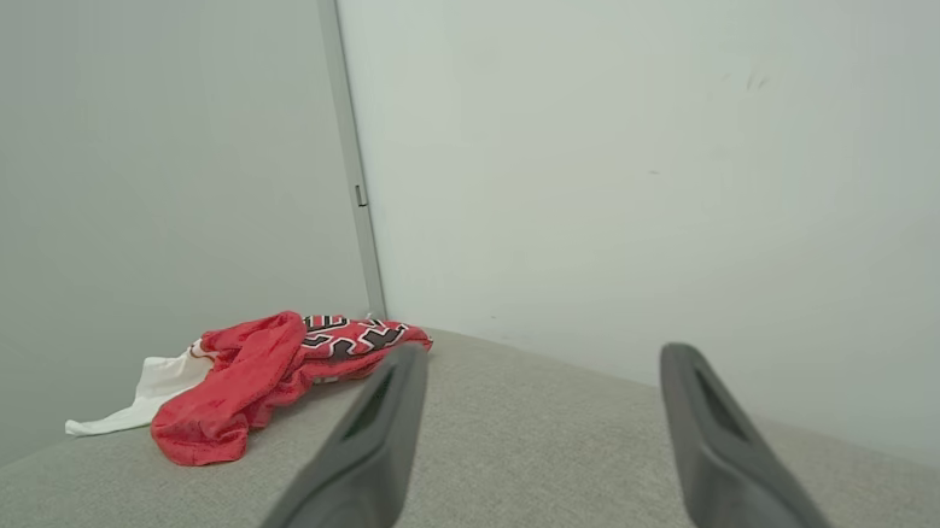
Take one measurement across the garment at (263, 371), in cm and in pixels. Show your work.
Real span ≈ 18.6 cm
Opposite edges: (152, 436), (354, 319)
Apparent span = √((354 - 152)² + (436 - 319)²) = 233 px
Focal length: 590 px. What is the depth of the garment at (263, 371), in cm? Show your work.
Distance from the camera = focal length × real span / apparent span = 590 × 18.6 / 233 = 47.1 cm
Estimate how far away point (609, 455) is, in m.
0.406
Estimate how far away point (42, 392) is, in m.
0.708
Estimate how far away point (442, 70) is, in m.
0.811
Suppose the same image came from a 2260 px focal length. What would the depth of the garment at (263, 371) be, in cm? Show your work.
Distance from the camera = focal length × real span / apparent span = 2260 × 18.6 / 233 = 180.4 cm
